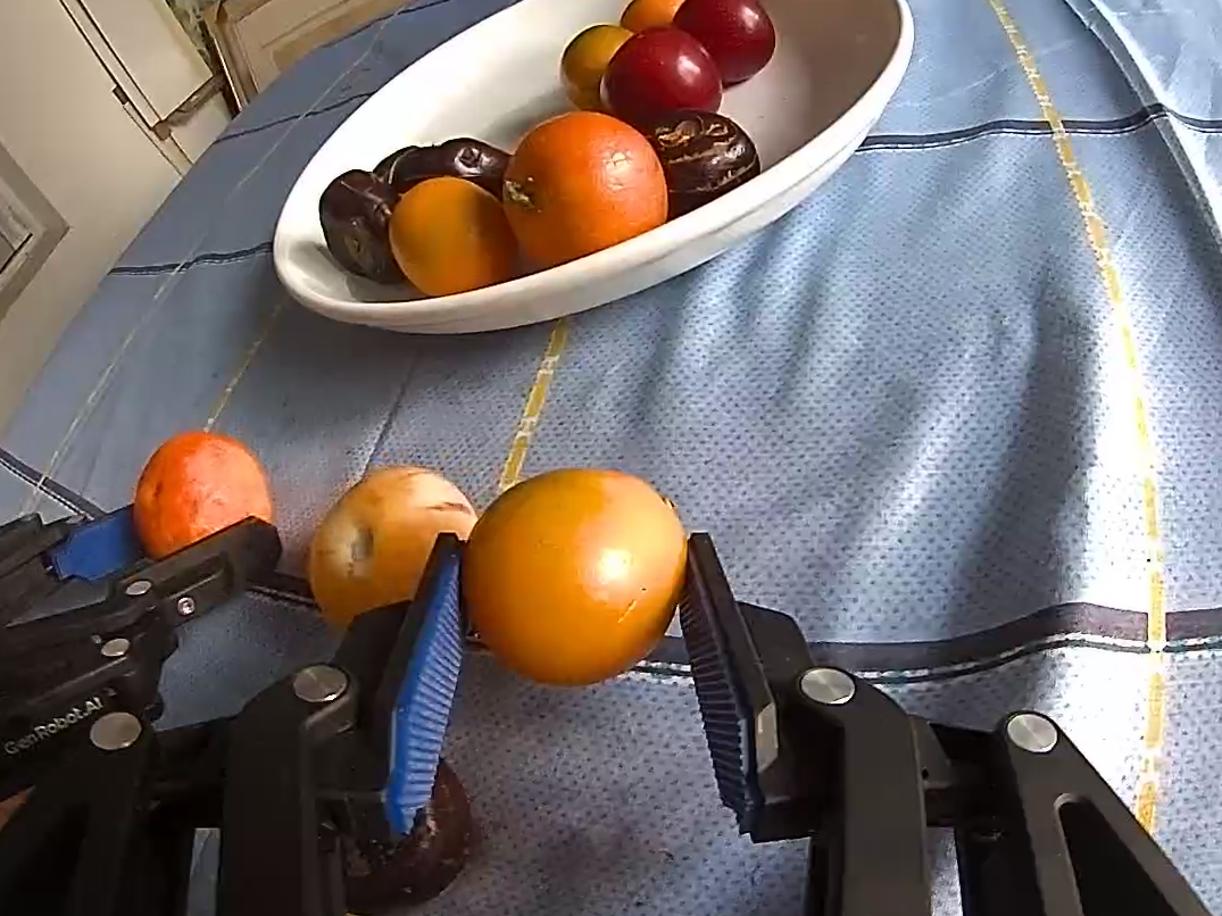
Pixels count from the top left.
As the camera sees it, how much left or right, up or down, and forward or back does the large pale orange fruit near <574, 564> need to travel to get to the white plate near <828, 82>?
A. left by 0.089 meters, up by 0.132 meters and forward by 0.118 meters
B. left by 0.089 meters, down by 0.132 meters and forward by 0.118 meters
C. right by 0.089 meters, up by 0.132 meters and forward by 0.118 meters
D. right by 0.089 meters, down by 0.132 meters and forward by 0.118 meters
C. right by 0.089 meters, up by 0.132 meters and forward by 0.118 meters

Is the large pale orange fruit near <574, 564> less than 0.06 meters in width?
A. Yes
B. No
A. Yes

